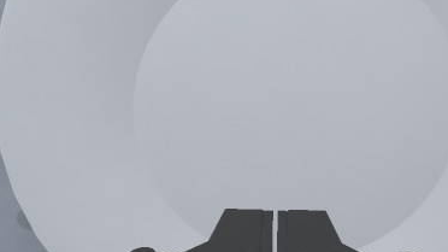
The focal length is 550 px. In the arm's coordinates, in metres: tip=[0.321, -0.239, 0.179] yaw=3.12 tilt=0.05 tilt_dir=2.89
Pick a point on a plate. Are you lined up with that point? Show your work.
Plate: pixel (294, 77)
Where the gripper would land: (263, 79)
Gap right in the picture ≈ 0.014 m
Gap up in the picture ≈ 0.001 m
Picture right, in the arm's axes = (cos(yaw), sin(yaw)) = (cos(3.12), sin(3.12)) = (-1.000, 0.022)
Picture up, in the arm's axes = (-sin(yaw), cos(yaw)) = (-0.022, -1.000)
Move = gap right · picture right + gap up · picture up = 0.014 · (-1.000, 0.022) + 0.001 · (-0.022, -1.000) = (-0.014, -0.001) m
Goal = tip + move = (0.321, -0.239) + (-0.014, -0.001) = (0.307, -0.240) m
Length of the move = √((-0.014)² + (-0.001)²) = 0.014 m
Lined up (within 0.02 m)? 0.014 < 0.02, so yes
